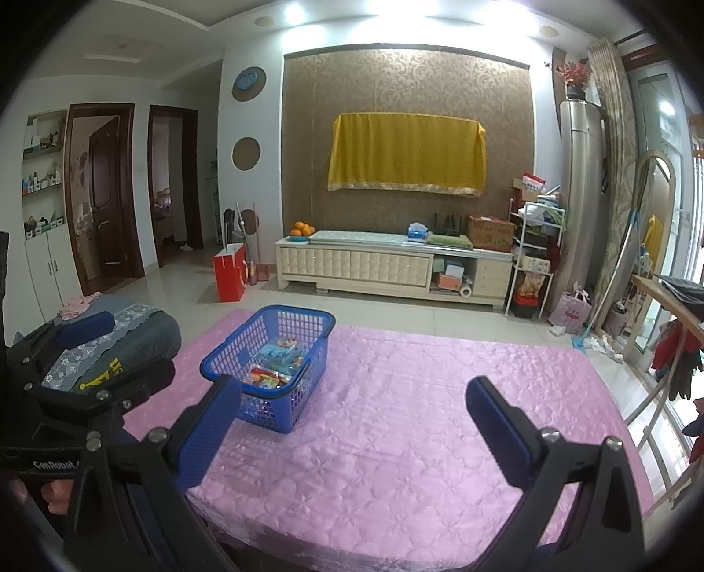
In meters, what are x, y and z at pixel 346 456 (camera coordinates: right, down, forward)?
(-0.010, 0.260, 0.392)

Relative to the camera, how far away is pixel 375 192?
2000 millimetres

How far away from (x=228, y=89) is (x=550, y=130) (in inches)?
112.36

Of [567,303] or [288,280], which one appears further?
[288,280]

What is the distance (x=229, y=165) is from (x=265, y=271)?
3.559ft

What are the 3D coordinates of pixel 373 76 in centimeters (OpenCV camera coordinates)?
(15.9, -174.2, 157.9)

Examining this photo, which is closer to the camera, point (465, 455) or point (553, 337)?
point (465, 455)

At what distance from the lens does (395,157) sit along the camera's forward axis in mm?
1778

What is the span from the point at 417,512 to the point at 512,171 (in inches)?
86.84

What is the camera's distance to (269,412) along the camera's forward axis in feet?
1.293

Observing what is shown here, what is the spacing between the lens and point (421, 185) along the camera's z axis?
1.825 metres

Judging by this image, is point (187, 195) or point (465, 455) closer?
point (465, 455)

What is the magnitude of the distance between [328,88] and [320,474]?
93.96 inches

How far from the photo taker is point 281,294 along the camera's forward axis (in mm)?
2014

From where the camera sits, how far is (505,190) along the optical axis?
1734mm

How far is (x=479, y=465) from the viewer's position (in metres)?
0.355

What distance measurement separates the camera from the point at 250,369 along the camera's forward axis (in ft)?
1.737

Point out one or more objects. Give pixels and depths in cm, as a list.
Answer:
- packets [275, 361]: 53.5 cm
- cover [418, 418]: 46.5 cm
